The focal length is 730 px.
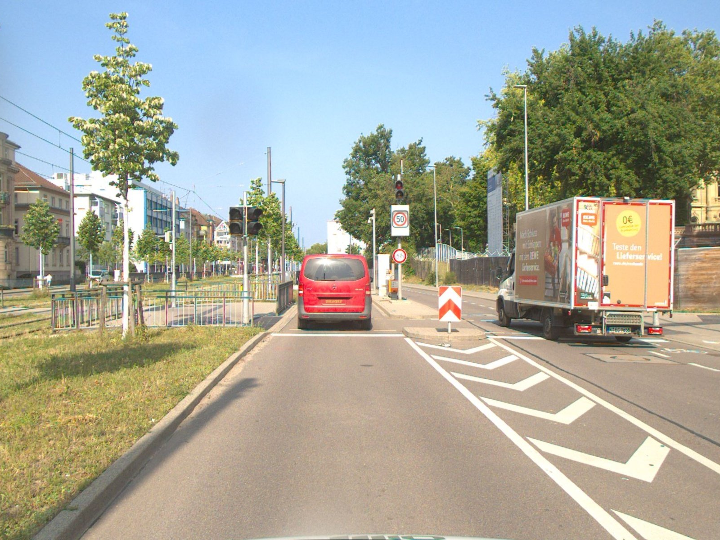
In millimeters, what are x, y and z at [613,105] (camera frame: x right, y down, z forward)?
(16031, -9930, 46138)

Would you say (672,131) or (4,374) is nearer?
(4,374)

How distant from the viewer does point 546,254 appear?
16.8 metres

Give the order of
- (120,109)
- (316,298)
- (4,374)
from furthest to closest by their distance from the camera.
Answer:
1. (316,298)
2. (120,109)
3. (4,374)

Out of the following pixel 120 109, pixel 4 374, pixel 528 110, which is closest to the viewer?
pixel 4 374

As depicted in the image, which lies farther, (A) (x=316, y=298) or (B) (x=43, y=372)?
(A) (x=316, y=298)

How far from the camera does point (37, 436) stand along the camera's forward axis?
6.20 m

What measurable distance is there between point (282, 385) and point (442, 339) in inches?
279

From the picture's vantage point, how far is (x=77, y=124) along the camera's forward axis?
1445 cm

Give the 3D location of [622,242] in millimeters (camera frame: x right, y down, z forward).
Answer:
(5282, -524, 14733)

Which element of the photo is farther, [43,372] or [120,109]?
[120,109]

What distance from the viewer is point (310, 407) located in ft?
26.5

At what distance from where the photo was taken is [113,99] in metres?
13.9

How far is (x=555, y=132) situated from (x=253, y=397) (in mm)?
39308

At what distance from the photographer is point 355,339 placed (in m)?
16.0

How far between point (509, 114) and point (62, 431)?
1767 inches

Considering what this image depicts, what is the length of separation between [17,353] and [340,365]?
665 cm

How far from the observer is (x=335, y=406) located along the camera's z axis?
26.5 feet

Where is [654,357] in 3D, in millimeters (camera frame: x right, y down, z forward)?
(5480, 1552, 13617)

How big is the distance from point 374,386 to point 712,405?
4036 millimetres

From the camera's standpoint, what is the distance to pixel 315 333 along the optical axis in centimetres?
1748

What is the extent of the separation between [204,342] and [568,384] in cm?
733

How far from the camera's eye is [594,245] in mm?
15020
